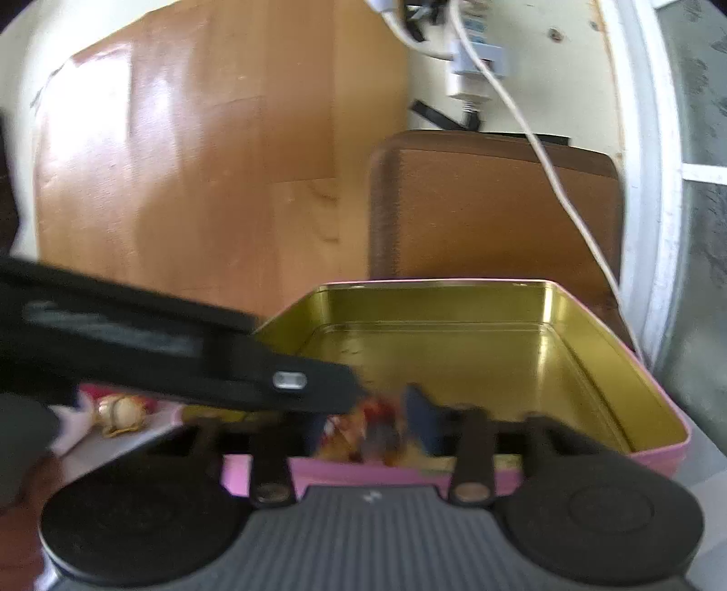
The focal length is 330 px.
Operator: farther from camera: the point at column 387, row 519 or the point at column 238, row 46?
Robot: the point at column 238, row 46
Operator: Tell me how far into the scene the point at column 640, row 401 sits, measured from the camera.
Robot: approx. 0.177m
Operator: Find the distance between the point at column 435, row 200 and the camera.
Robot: approx. 0.389m
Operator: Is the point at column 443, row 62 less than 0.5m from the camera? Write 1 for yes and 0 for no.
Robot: 1
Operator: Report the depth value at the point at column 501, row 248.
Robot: approx. 0.406m
